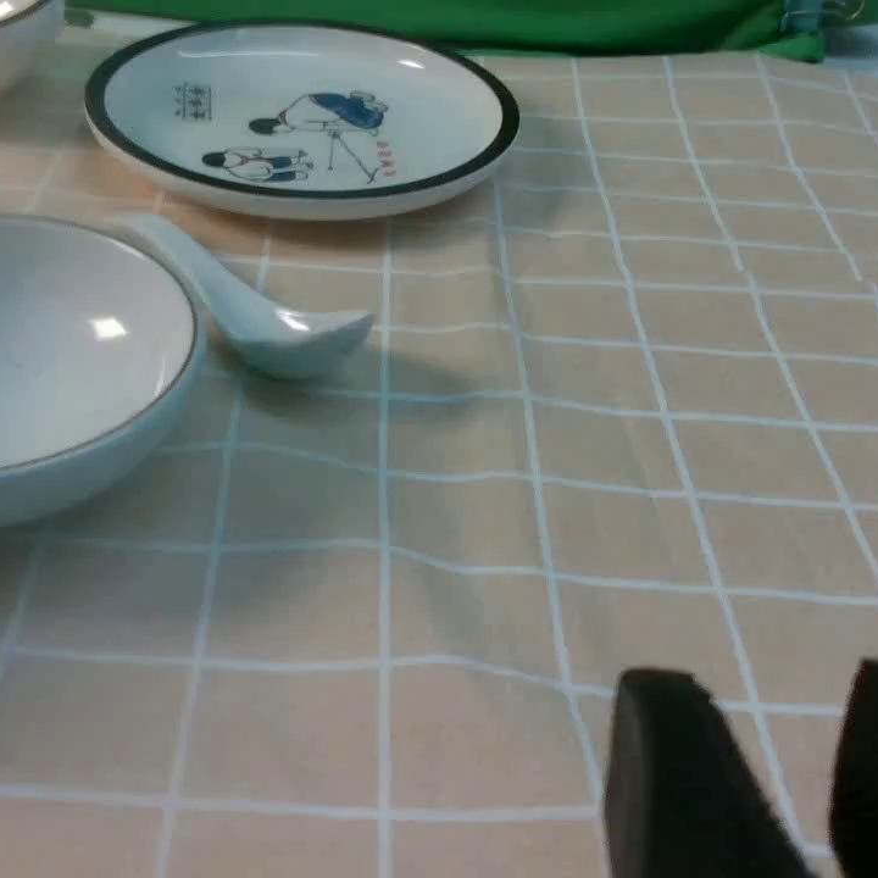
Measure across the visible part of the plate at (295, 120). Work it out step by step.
True size ≈ 18.5 cm
Opposite edges: (88, 120), (517, 120)
Apparent size = 517 - 88 = 429 px
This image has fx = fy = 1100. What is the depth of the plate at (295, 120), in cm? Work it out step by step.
Distance = focal length × true size / apparent size = 1100 × 18.5 / 429 = 47.4 cm
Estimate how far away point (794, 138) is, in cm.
55.1
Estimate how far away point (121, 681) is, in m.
0.278
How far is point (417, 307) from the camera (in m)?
0.415
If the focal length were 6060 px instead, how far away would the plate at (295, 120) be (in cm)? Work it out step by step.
Distance = focal length × true size / apparent size = 6060 × 18.5 / 429 = 261.3 cm
